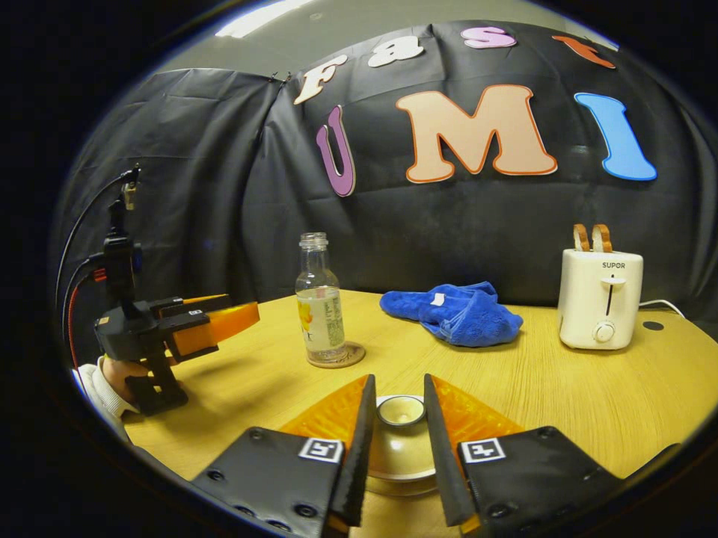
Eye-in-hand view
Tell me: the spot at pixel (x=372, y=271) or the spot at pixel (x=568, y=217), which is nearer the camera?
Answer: The spot at pixel (x=568, y=217)
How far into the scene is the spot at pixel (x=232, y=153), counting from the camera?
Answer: Approx. 67.8 cm
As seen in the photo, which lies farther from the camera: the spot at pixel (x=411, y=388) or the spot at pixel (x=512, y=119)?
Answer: The spot at pixel (x=512, y=119)
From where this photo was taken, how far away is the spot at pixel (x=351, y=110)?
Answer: Approx. 63.6 cm
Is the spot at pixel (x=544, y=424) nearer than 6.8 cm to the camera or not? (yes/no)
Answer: No
